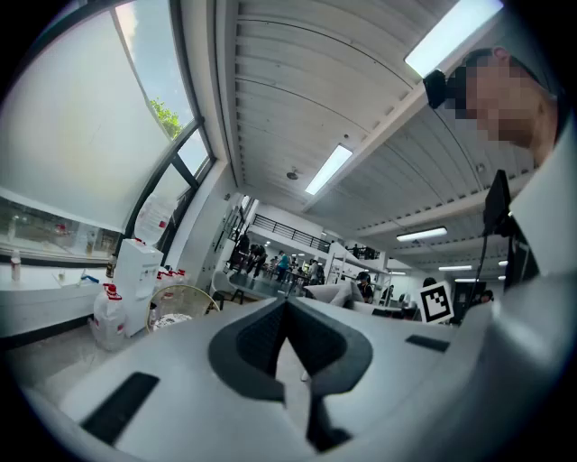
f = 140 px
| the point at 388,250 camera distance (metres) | 4.0 |
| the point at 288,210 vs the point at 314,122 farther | point at 288,210 |
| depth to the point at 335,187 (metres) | 2.6 |
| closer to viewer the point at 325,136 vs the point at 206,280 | point at 325,136 |
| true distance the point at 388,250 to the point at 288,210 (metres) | 3.6 |
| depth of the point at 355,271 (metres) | 3.7 |
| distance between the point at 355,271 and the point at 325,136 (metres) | 3.6 |
